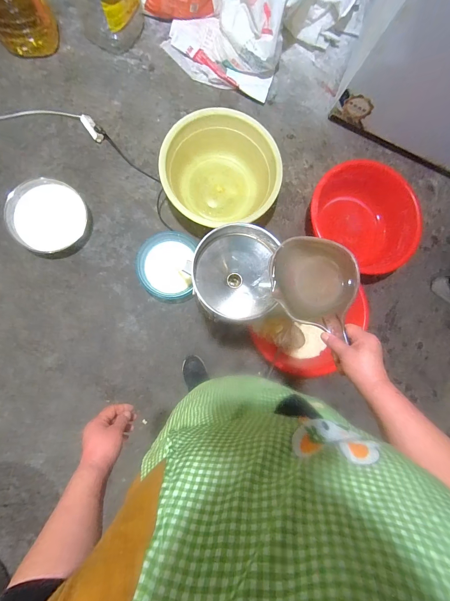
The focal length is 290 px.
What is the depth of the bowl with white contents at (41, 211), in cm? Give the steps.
Edges: (3, 215), (89, 215)
Real span ~ 36.4 cm
Apparent span = 89 - 3 = 86 px
Depth = focal length * real span / apparent span = 290 * 36.4 / 86 = 122.7 cm
